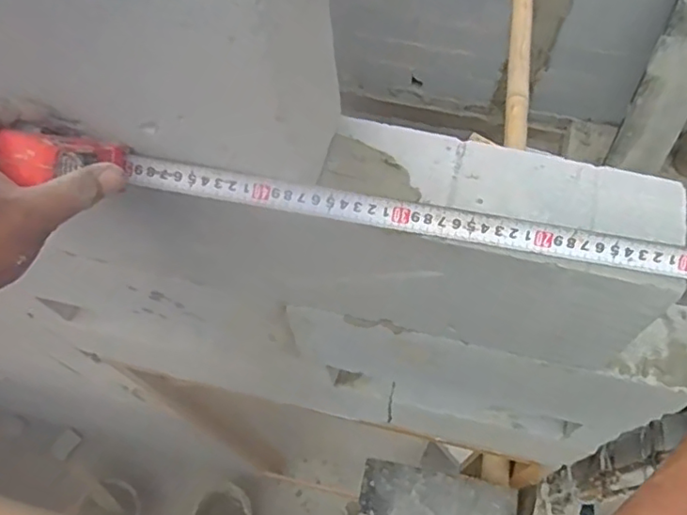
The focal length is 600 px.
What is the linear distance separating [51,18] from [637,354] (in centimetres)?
58.2

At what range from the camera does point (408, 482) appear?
119.5 cm

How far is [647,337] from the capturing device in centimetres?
61.2

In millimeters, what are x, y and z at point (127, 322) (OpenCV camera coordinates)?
(-353, 107, 1023)

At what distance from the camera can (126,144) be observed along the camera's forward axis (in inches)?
17.04

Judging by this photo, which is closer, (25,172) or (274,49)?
(274,49)

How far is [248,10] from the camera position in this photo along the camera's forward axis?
0.294 meters

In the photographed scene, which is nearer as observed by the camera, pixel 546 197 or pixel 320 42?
pixel 320 42

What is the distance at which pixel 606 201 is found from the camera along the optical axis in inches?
18.14

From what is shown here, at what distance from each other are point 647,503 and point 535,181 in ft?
0.798

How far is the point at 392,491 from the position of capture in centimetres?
118.9

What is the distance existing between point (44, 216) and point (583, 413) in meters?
0.662

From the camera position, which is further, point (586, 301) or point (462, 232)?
point (586, 301)

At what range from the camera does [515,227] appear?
410 mm

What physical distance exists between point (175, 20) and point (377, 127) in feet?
0.712

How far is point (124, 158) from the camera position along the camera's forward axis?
1.418 feet

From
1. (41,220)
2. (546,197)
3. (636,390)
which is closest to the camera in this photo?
(41,220)

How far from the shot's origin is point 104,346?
3.870 ft

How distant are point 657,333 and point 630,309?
0.178 meters

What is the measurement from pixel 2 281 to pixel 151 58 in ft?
0.506

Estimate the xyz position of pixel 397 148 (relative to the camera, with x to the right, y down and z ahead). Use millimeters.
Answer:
(43, -88, 484)

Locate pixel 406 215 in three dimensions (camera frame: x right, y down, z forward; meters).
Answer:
(0.044, -0.029, 0.419)

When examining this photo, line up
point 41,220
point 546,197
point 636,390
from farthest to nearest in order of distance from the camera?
point 636,390 > point 546,197 > point 41,220
